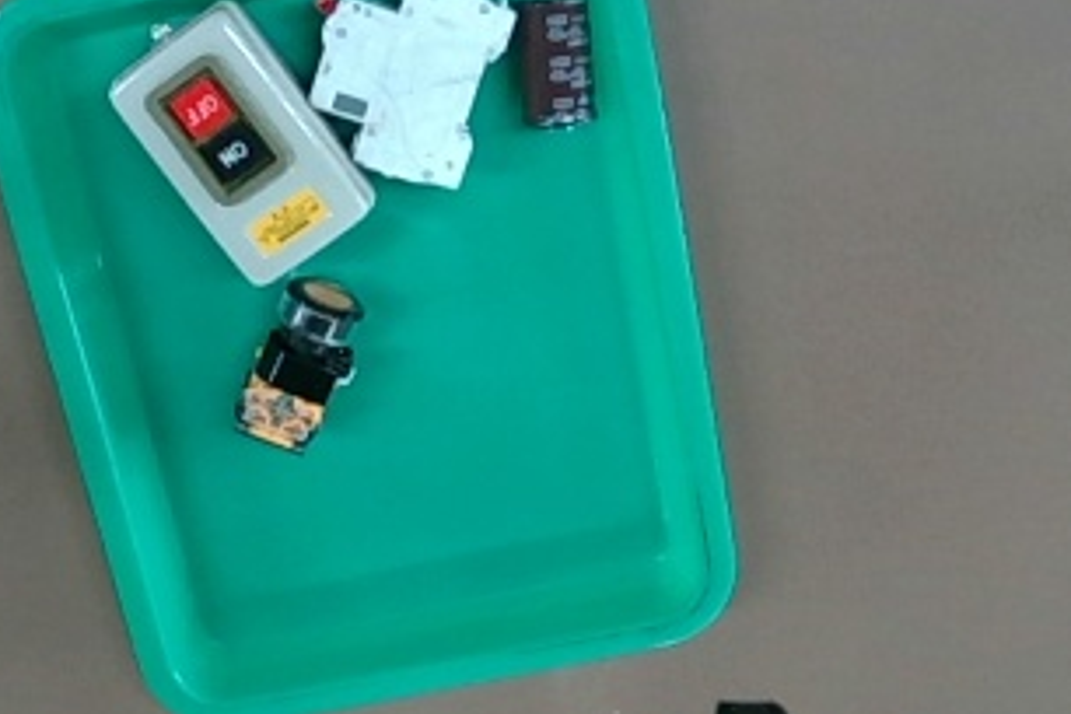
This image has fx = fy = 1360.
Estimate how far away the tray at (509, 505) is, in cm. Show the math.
Real size ≈ 26.6 cm
Edge pixels: (53, 377), (683, 245)
Apparent size = √((683 − 53)² + (377 − 245)²) = 644 px
Distance = focal length × real size ÷ apparent size = 1360 × 26.6 ÷ 644 = 56.2 cm
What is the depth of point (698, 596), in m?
0.60
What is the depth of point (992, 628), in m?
0.63
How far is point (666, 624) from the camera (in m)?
0.60
